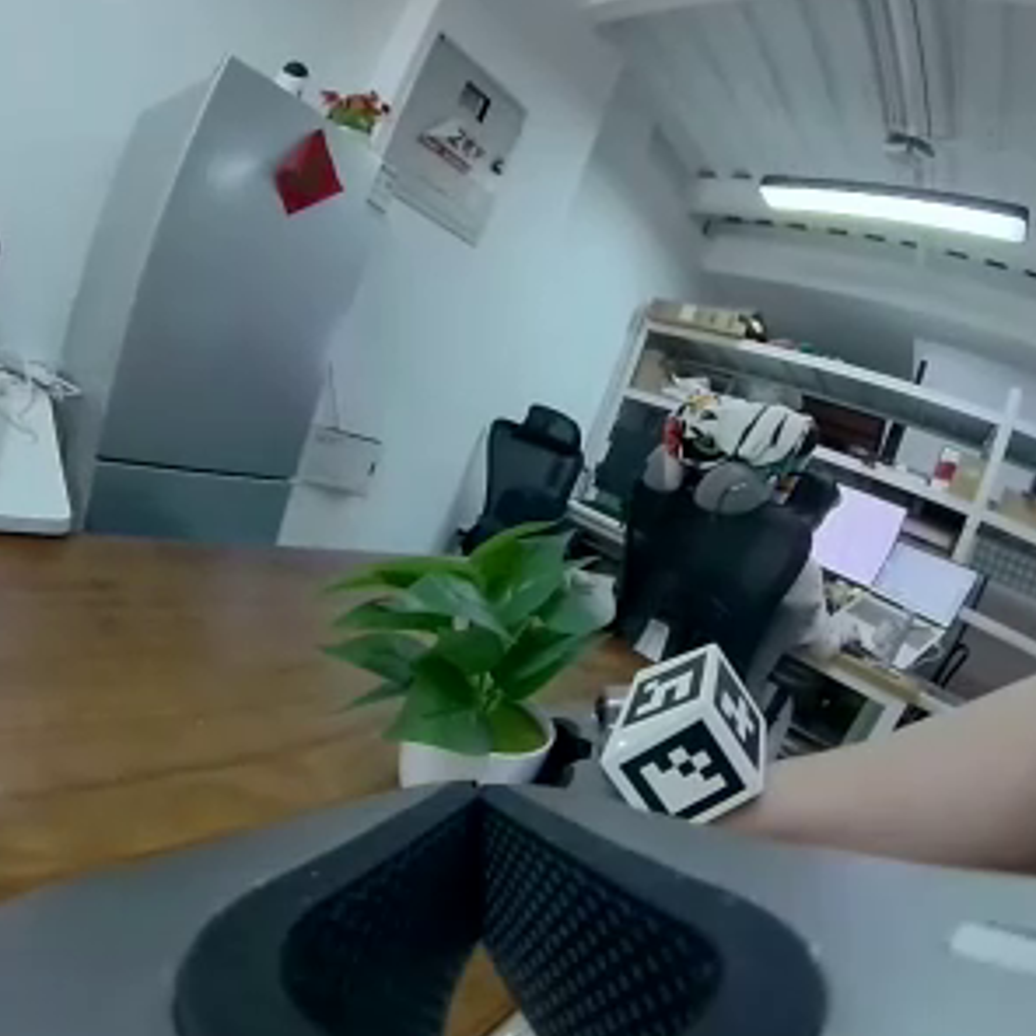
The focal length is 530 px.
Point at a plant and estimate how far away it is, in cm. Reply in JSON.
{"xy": [460, 638], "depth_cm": 28.2}
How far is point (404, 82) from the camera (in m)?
1.382
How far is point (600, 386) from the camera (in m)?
2.907
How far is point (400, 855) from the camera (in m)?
0.080
